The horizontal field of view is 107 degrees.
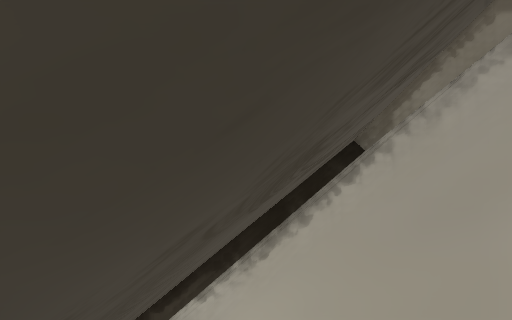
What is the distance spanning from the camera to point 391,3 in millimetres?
269

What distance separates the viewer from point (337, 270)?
0.099 m

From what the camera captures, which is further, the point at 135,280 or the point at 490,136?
the point at 135,280

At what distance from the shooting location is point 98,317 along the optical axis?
1.914ft

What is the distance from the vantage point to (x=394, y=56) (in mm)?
499

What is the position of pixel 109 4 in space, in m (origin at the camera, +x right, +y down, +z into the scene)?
(-0.068, -0.073, 0.090)

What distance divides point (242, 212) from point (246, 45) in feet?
2.517

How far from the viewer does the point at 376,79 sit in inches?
22.32

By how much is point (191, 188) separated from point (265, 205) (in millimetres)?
1015

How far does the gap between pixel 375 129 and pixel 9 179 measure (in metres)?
2.099

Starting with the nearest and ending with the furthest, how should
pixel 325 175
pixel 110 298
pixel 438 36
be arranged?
pixel 110 298
pixel 438 36
pixel 325 175

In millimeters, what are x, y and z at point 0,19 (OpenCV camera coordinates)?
(-98, -54, 74)

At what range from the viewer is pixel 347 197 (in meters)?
0.275

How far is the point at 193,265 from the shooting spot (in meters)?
1.216

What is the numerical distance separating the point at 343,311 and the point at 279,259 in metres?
0.193

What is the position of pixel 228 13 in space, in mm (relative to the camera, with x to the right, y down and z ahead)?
(-19, -99, 130)

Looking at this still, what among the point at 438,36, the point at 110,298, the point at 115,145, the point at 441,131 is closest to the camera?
the point at 115,145

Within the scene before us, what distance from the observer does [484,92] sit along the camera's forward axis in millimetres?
209

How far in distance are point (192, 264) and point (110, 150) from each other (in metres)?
1.194

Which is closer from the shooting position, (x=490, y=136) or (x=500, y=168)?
(x=500, y=168)

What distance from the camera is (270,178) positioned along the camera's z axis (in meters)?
0.671

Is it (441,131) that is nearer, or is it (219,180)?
(441,131)

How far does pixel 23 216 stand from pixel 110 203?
0.061 meters
